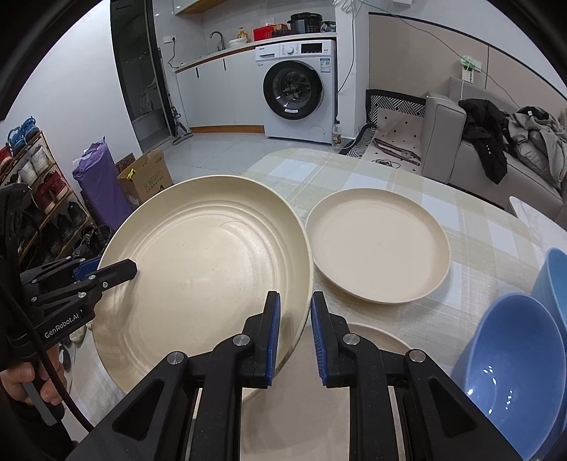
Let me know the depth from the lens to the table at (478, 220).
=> 12.4 in.
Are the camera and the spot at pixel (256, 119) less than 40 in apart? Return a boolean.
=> False
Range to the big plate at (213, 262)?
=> 7.3 in.
